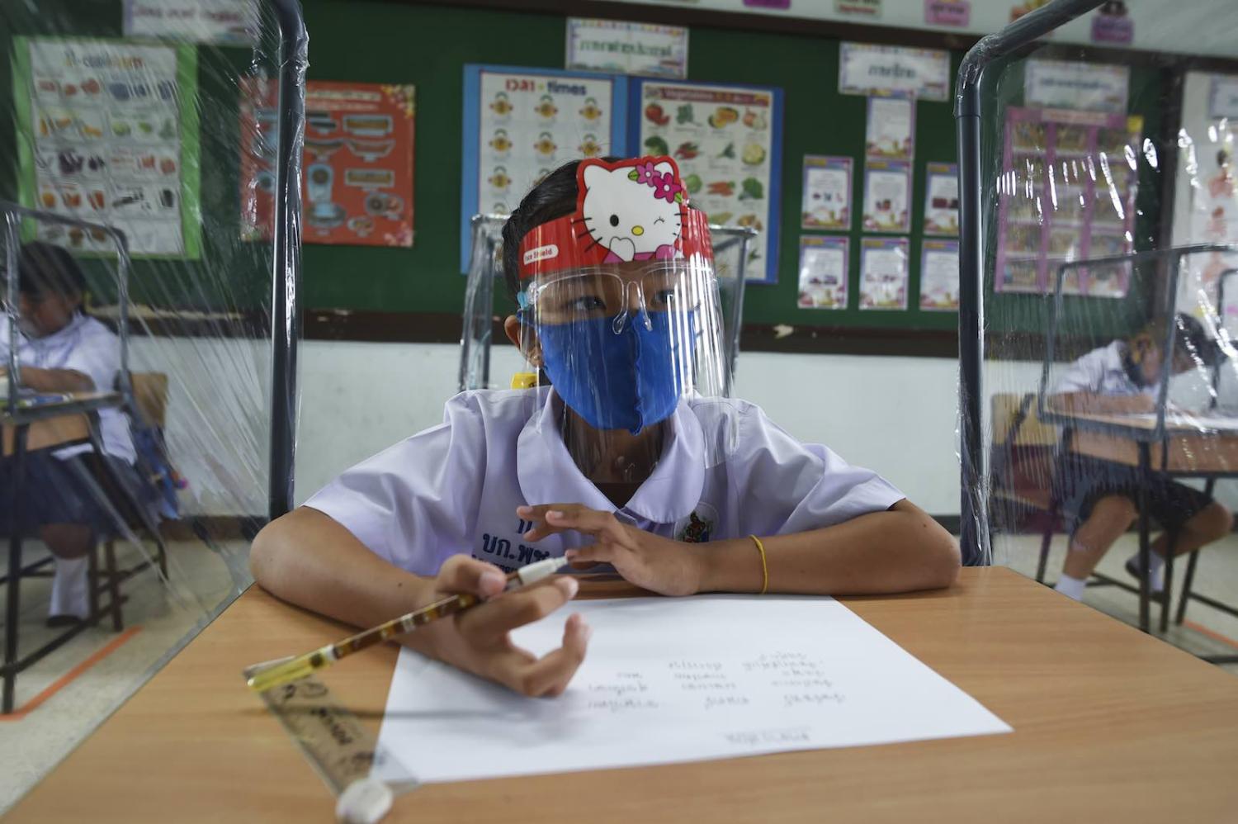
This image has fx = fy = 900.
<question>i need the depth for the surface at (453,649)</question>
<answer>54.3 cm</answer>
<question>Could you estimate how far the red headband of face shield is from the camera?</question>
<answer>77.4 cm</answer>
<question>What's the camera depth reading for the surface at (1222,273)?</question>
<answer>75.5 cm</answer>
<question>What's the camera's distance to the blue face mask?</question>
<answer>80.2 cm</answer>
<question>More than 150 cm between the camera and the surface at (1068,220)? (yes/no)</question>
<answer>no</answer>
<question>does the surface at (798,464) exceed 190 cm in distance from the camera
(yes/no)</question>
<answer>no</answer>
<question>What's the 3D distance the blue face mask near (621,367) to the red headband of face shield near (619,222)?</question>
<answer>12.6 cm</answer>
